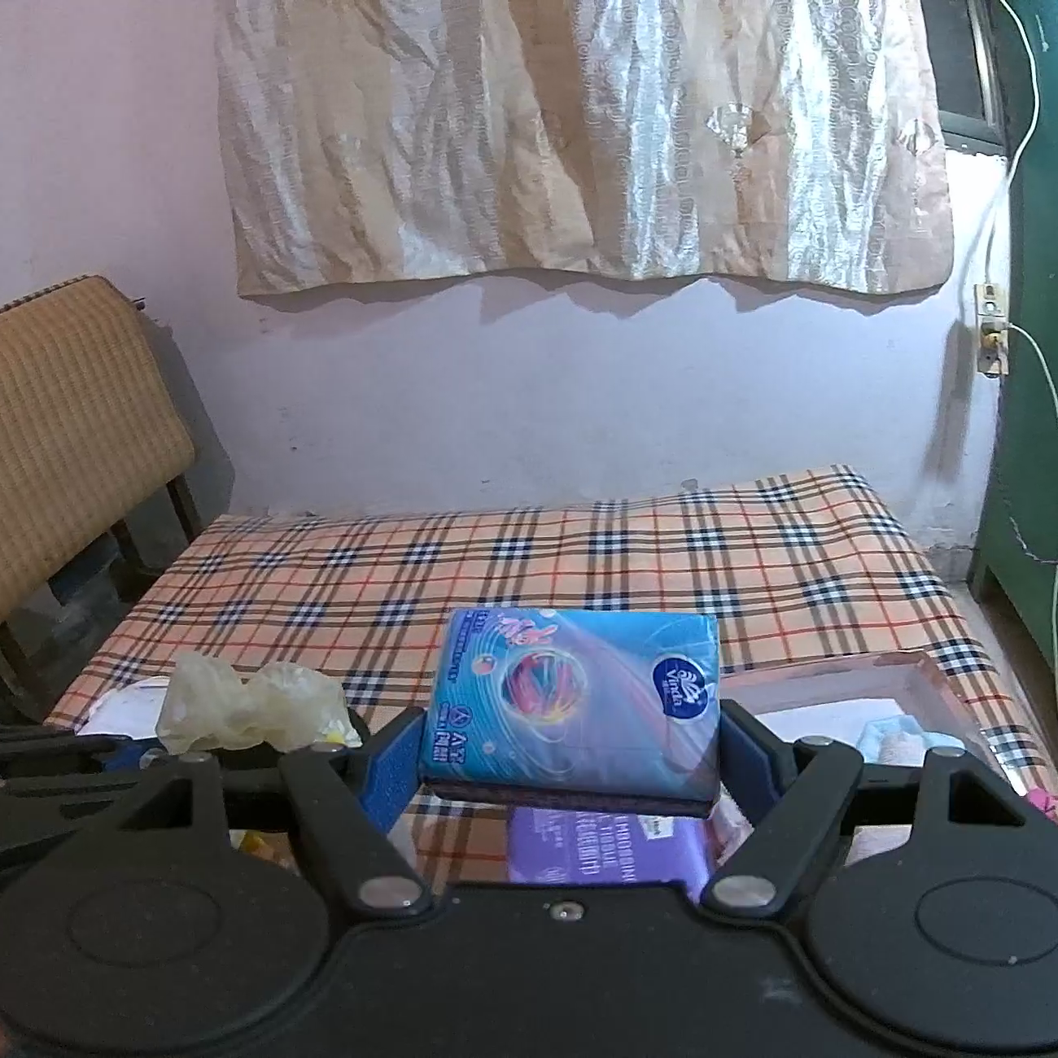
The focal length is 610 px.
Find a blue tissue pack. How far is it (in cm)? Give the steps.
Pixel: (576, 697)
Edge pixels: (429, 704), (721, 716)
Apparent span = √((721 − 429)² + (716 − 704)²) = 292 px
Actual span ≈ 6.4 cm
Depth = focal length × actual span / apparent span = 610 × 6.4 / 292 = 13.4 cm
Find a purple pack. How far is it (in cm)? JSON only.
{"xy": [605, 843], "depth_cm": 26.2}
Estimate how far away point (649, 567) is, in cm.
56.7
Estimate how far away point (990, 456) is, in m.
0.984
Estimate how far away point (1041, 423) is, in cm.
76.7
